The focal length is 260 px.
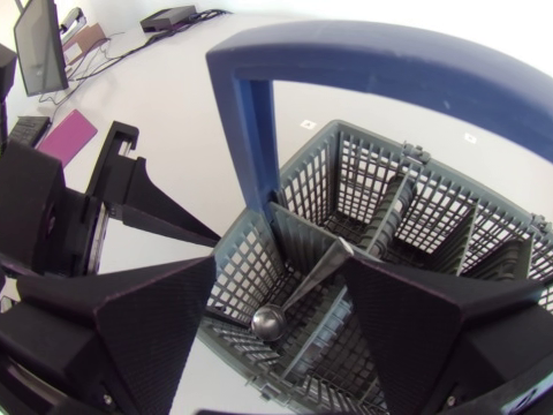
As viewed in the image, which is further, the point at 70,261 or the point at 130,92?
the point at 130,92

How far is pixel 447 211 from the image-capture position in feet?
0.494

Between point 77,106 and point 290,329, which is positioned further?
point 77,106

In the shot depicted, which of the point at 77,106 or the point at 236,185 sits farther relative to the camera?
the point at 77,106

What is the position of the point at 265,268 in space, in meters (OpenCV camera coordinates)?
(-0.008, 0.041, 0.177)

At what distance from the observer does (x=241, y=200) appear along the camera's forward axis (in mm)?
285

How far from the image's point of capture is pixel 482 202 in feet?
0.414

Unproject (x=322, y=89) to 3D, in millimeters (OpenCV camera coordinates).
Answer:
(70, -182, 372)

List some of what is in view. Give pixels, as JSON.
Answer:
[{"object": "blue handle", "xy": [387, 69]}]

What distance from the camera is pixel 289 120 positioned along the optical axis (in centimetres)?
34.1

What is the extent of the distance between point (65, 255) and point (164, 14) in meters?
0.971

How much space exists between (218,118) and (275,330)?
1.001 ft

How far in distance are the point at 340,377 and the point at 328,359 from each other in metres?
0.019

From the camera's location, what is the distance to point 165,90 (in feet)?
1.478

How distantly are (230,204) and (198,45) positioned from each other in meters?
0.512

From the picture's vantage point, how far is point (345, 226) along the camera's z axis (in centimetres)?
23.8

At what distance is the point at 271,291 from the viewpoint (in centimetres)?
20.4

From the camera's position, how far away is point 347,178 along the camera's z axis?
0.195m
